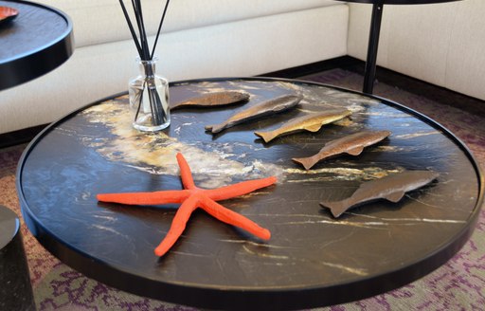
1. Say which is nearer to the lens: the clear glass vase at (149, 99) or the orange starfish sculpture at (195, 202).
The orange starfish sculpture
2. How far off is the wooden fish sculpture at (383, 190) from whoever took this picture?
1.29 meters
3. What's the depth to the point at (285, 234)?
1.22 meters
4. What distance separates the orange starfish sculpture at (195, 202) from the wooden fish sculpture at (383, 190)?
0.29 meters
